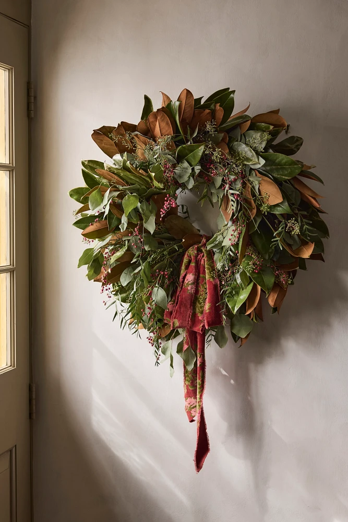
> Give your best guess for how wide the green magnolia leaf at pixel x=280, y=166 is.
0.05 meters
> How far should the jaws open to grab the red floral ribbon at pixel x=196, y=321?
0.11 meters
> Estimate how far from the lens the green magnolia leaf at pixel x=280, y=166 is.
1.21 meters
> Depth check: which is nearer the camera, the door hinge at pixel x=30, y=99 or the red floral ribbon at pixel x=196, y=321?
the red floral ribbon
> Tell me how long the door hinge at pixel x=30, y=99 is, end to end.
0.10 meters
